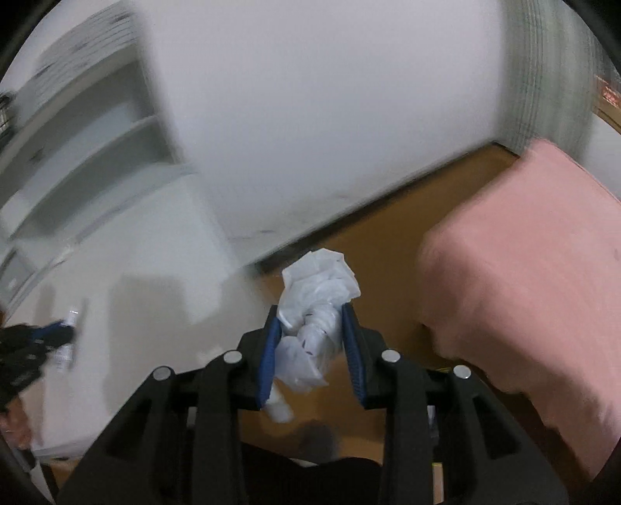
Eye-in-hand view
depth of the white wall at (310, 116) = 71.2 cm
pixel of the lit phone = not found
the crumpled white tissue wad depth (from camera) = 11.4 cm
brown floor position in the image = (360, 248)
